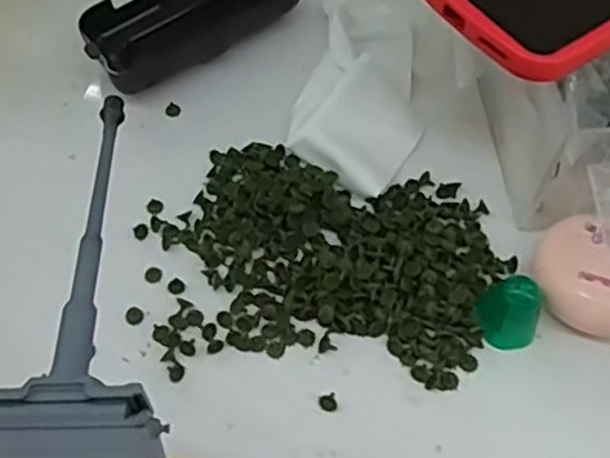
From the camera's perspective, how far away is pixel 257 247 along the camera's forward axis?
0.311m

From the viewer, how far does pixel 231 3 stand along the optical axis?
0.376 meters

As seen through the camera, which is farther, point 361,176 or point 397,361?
point 361,176

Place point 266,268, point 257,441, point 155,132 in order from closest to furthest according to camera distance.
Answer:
point 257,441 → point 266,268 → point 155,132

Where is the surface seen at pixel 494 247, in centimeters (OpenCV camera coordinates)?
(7.8, 0.7, 31.5)

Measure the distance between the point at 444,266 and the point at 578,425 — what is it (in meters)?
0.075

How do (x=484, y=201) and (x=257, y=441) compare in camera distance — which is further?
(x=484, y=201)

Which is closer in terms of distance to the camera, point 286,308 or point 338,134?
point 286,308

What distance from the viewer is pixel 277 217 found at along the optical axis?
31.3cm

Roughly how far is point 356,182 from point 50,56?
0.177m

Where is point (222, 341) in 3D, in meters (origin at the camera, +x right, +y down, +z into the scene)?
(-0.033, 0.044, 0.293)

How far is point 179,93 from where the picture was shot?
0.355m

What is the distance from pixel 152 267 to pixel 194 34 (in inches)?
5.10

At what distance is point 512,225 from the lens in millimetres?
323

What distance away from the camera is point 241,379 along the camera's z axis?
0.942 feet

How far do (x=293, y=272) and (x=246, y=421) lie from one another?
0.201 feet

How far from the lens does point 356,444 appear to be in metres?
0.278

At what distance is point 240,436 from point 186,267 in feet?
0.242

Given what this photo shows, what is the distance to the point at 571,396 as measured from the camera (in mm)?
284

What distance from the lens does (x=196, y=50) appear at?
36.5 cm

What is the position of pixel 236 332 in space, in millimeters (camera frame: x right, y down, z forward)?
(-27, 41, 294)

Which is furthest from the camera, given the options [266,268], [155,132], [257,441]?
[155,132]

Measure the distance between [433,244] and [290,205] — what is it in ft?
0.198
